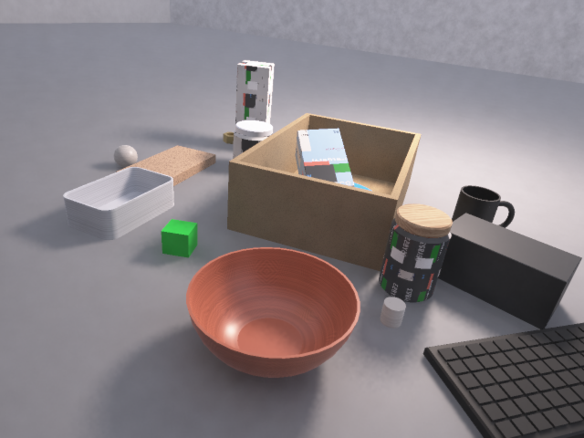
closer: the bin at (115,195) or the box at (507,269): the box
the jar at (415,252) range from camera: 53 cm
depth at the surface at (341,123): 94 cm
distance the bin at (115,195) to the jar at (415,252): 53 cm
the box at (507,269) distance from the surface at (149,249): 50 cm
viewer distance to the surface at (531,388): 44 cm
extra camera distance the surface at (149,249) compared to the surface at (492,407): 22 cm
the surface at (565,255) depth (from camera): 57 cm
